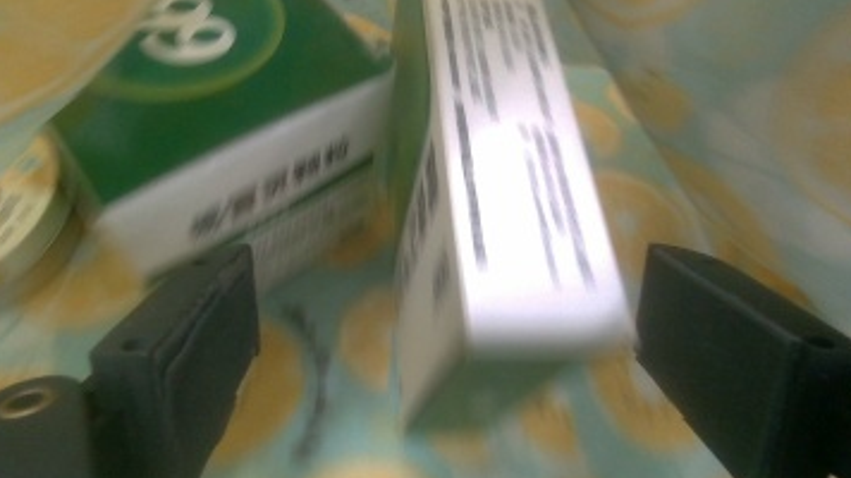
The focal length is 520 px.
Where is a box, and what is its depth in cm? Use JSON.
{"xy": [223, 127], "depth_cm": 11.3}
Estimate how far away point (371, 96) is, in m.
0.13
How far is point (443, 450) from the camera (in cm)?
15.5
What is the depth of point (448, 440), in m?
0.16
